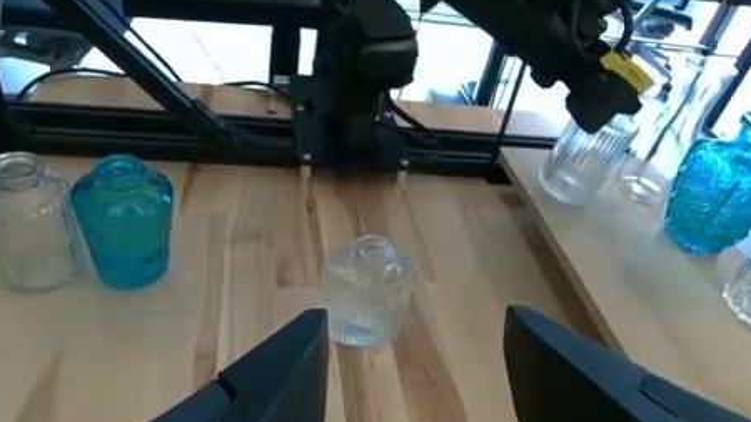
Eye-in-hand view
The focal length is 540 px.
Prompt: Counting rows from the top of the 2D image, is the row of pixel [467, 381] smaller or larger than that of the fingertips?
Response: The row number is larger for pixel [467, 381].

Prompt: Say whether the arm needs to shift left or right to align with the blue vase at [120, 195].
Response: Looks like left.

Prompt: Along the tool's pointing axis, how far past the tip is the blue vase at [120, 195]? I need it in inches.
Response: 10.6 inches more.

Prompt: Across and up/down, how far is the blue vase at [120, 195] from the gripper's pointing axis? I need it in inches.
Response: The gripper should go 7.3 inches to the left and 2.0 inches down.

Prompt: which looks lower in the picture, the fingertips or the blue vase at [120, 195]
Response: In the picture, the fingertips appear lower than the blue vase at [120, 195].

